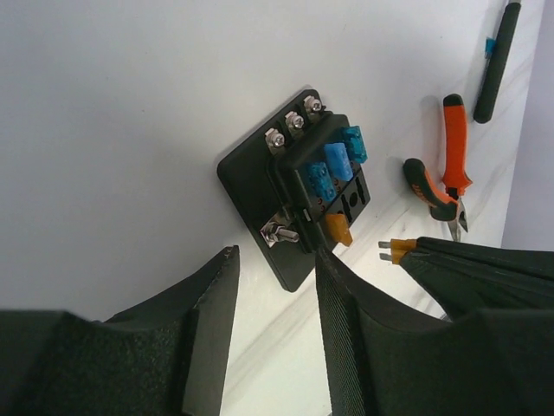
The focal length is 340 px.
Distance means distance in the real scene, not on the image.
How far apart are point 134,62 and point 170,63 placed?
1.3 cm

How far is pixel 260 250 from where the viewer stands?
16.7cm

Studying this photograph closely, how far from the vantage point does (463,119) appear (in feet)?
0.952

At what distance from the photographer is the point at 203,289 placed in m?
0.094

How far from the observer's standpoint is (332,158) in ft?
0.514

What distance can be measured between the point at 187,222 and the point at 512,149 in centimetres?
57.1

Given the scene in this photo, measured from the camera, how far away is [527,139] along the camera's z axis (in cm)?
55.0

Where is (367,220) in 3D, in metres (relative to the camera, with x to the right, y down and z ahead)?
(0.063, 0.008, 0.237)

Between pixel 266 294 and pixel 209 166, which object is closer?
pixel 209 166

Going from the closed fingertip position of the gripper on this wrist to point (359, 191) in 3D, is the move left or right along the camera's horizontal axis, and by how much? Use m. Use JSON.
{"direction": "right", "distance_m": 0.052}

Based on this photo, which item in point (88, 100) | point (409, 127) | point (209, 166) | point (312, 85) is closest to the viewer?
point (88, 100)

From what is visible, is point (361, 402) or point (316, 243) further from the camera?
point (316, 243)

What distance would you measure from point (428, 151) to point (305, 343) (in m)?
0.194

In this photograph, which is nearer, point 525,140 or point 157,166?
point 157,166

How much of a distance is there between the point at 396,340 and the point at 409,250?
0.449 ft

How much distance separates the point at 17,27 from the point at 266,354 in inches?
6.76

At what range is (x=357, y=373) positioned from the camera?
2.41 inches

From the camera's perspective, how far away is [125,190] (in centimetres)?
11.6

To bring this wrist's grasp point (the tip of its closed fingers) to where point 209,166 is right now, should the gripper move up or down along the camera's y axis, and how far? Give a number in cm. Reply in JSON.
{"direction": "up", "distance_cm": 3.5}

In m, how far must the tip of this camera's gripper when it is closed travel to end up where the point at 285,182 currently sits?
0.032

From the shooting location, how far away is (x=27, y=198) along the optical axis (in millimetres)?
97

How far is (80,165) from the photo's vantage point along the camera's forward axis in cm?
10.5

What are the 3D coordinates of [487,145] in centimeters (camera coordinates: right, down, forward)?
(26.5, -8.1, 42.1)

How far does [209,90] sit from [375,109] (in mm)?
127

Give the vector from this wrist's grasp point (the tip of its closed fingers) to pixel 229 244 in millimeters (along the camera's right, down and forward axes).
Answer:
(-15, -2, 3)

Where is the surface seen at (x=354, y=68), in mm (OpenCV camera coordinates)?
(45, -82, 196)

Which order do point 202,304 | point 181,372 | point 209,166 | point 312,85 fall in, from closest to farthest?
point 181,372
point 202,304
point 209,166
point 312,85
